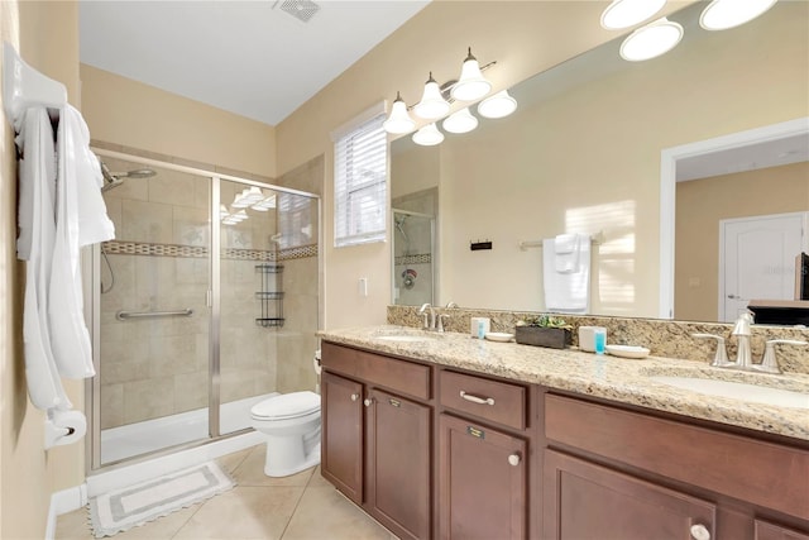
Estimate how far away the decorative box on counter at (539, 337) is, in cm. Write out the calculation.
Opposite edges: (514, 336), (571, 339)
True span ~ 23.3 cm
Apparent span = sqrt((571 - 514)**2 + (339 - 336)**2) = 57 px
Focal length ~ 350 px
Distance = focal length * true span / apparent span = 350 * 23.3 / 57 = 143.1 cm
